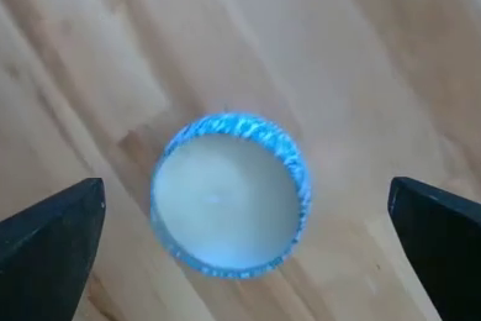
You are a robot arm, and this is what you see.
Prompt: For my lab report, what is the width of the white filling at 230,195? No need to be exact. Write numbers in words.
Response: Six centimetres

